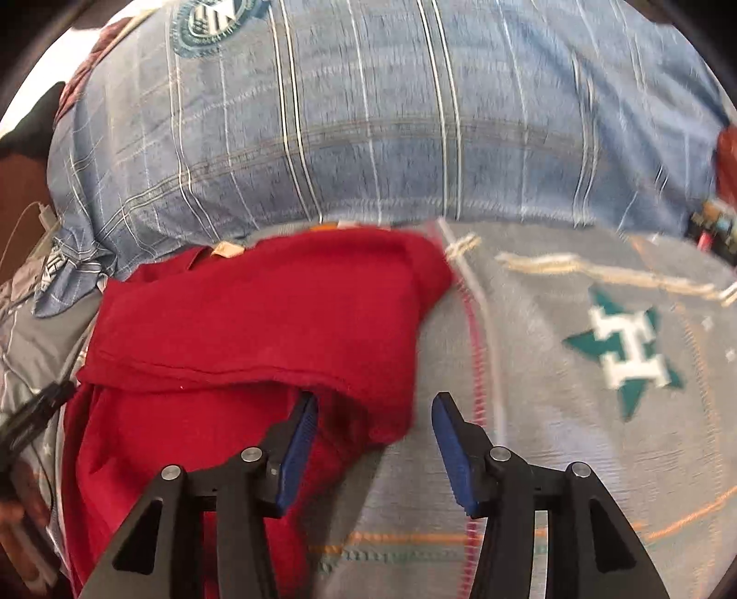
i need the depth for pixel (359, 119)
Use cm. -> Approx. 22.2 cm.
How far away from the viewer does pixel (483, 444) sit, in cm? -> Approx. 7.9 cm.
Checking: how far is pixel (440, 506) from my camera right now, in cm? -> Approx. 10.5 cm.
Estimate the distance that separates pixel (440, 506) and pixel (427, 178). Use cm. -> Approx. 27.4 cm.
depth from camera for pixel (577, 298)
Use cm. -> Approx. 16.2 cm.
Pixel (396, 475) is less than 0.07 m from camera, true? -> No.
